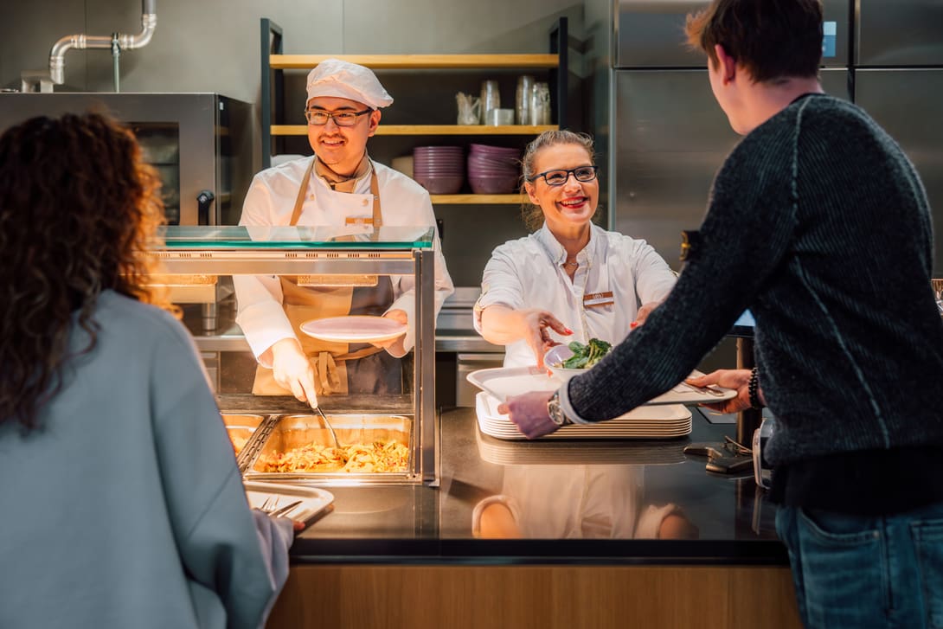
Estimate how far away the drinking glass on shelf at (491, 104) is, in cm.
363.1
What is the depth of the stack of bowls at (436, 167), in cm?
356.8
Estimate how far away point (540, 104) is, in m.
3.598
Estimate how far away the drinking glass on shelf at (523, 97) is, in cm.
361.1
